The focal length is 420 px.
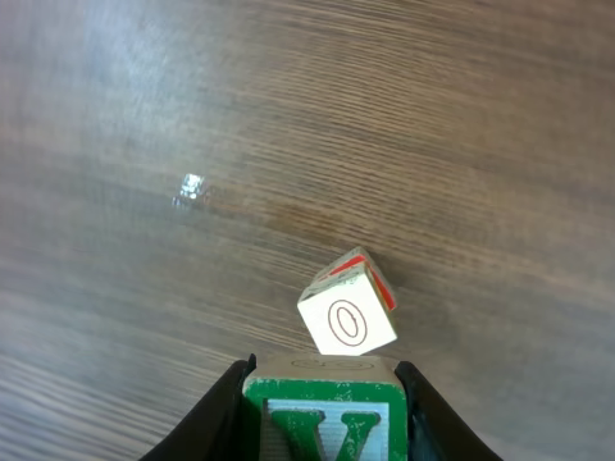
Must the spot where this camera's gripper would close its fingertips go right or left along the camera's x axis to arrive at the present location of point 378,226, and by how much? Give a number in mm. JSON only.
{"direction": "right", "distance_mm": 33}

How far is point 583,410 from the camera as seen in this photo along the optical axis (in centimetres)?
20.9

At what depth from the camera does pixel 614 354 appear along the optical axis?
0.20 m

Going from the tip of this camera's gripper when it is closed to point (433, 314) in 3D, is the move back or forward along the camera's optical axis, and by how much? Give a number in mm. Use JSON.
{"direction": "forward", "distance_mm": 121}

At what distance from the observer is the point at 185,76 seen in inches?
8.85

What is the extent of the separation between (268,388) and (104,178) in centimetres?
19.8

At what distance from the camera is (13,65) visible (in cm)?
23.9

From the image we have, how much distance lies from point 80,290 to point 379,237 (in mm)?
175

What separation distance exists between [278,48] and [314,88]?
0.03 m

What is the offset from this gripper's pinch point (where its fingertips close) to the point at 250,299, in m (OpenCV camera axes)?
(-0.035, 0.003, 0.136)

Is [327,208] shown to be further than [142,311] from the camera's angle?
No

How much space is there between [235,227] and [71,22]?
0.14 meters

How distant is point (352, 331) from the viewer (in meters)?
0.16

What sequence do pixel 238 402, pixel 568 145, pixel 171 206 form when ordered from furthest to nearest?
pixel 171 206
pixel 568 145
pixel 238 402

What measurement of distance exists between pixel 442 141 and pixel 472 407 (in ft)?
0.47

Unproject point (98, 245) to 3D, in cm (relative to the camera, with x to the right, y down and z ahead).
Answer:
(-11.9, 0.8, 24.1)

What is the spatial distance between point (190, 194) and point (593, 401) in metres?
0.24

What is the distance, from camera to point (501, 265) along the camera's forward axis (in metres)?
0.21

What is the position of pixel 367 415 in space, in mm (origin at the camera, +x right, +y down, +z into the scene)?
(11, 35, 78)

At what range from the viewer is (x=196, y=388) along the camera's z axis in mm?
240

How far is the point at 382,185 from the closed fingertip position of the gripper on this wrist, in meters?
0.14

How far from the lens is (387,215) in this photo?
21.5 cm

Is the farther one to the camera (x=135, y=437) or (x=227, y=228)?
(x=135, y=437)

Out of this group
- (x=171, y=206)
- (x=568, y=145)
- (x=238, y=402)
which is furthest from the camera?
(x=171, y=206)

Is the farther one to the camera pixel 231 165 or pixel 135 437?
pixel 135 437

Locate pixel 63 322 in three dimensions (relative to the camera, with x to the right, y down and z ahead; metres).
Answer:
(-0.143, 0.054, 0.249)

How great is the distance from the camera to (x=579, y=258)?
20.3cm
